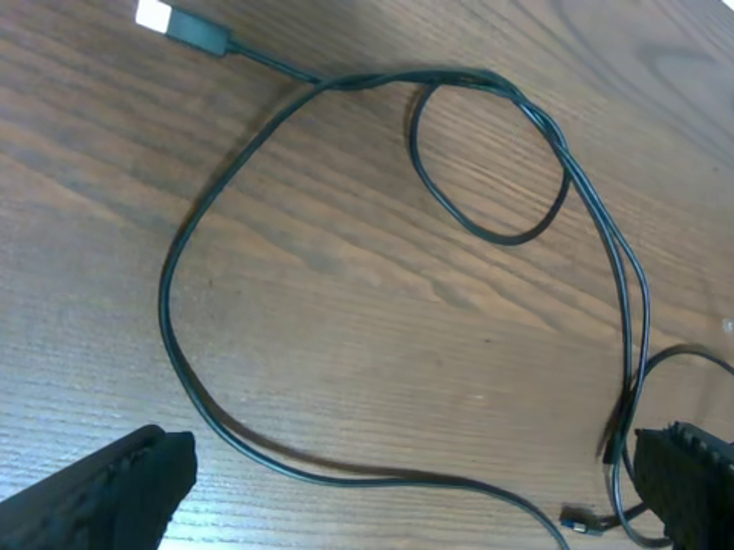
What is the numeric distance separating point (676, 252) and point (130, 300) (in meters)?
0.404

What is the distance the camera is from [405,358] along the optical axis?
293mm

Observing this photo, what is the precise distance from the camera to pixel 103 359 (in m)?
0.233

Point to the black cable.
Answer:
(381, 483)

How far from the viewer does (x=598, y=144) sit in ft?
1.194

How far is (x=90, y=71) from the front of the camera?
236 mm

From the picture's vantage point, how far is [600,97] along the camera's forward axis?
0.367 m

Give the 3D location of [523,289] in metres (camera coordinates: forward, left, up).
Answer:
(0.330, -0.107, -0.010)

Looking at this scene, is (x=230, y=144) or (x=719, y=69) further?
(x=719, y=69)

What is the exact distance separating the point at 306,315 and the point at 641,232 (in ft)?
0.922

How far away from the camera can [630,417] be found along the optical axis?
35.9 centimetres

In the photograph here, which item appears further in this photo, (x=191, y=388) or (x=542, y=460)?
(x=542, y=460)

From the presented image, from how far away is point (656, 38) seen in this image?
0.398 m

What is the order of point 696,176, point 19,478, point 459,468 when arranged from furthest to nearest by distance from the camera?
point 696,176 → point 459,468 → point 19,478

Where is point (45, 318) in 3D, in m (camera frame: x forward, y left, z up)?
(0.226, 0.137, -0.019)

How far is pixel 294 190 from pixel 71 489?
21.4 cm

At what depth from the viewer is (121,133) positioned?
0.786ft

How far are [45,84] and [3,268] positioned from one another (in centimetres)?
8.1
